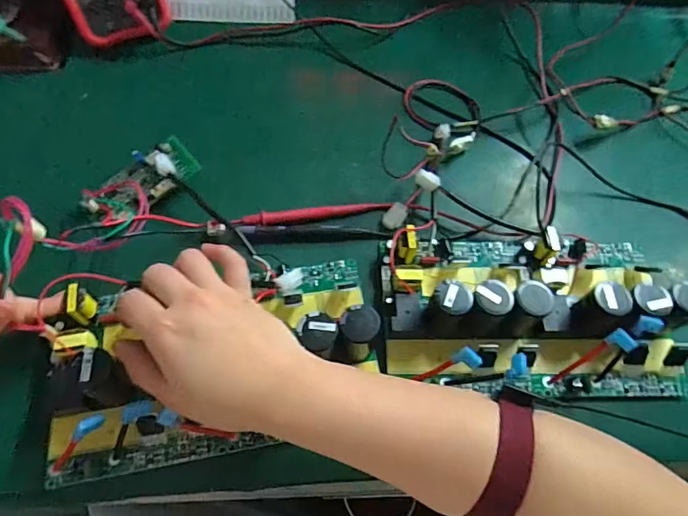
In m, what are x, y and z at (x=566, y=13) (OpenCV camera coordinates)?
(0.271, -0.297, 0.563)

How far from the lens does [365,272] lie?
411mm

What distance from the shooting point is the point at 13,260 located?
0.976ft

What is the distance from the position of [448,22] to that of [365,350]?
1.388 feet

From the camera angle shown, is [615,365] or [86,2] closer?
[615,365]

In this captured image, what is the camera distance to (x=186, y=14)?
0.529m

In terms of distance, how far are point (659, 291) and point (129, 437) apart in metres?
0.404

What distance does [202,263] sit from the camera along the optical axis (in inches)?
12.58

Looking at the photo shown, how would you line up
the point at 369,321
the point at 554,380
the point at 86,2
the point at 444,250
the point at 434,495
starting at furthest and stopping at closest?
the point at 86,2
the point at 444,250
the point at 554,380
the point at 369,321
the point at 434,495

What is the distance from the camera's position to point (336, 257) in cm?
41.7

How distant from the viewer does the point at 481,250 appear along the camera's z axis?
0.423 m

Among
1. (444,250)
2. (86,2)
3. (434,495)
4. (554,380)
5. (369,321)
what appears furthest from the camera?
(86,2)

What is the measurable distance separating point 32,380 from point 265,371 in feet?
0.681

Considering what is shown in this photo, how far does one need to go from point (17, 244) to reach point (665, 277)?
50.4 cm

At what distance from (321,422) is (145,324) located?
0.394 feet

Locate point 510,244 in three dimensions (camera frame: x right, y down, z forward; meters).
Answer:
(0.152, -0.012, 0.426)

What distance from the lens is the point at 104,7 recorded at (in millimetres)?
481

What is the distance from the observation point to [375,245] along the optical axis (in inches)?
16.71

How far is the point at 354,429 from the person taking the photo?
26.1cm

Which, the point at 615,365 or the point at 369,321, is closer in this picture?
the point at 369,321

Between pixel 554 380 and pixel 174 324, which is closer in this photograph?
pixel 174 324

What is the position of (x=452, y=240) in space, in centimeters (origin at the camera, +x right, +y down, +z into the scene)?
(10.1, -1.6, 43.1)

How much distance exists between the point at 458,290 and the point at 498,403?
3.84 inches
